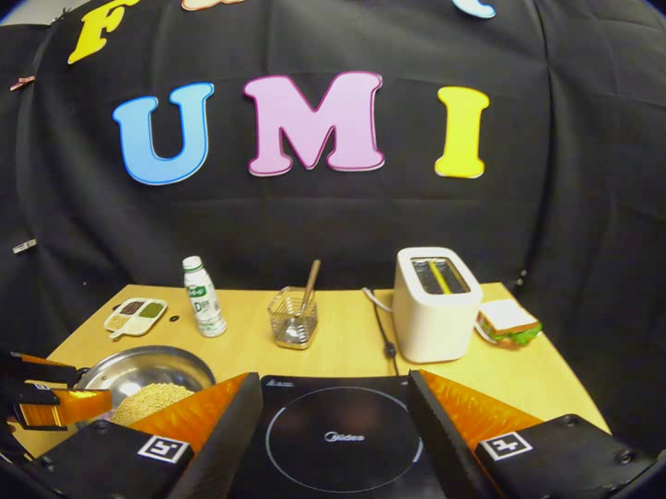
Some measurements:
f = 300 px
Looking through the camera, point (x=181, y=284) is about 0.929 m away.
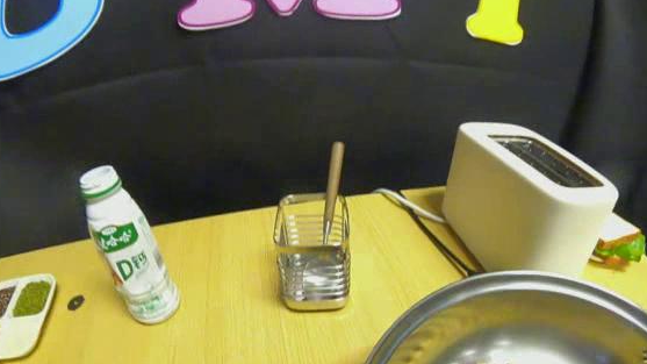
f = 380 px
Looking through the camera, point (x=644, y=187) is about 0.684 m away.
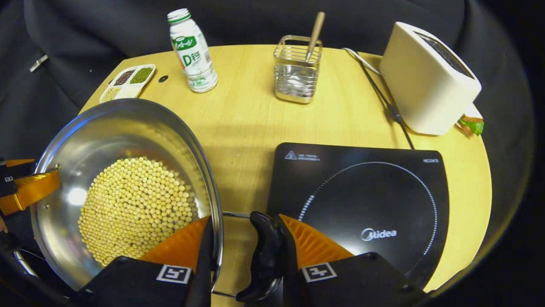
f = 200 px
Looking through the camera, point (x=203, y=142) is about 0.315 m away.
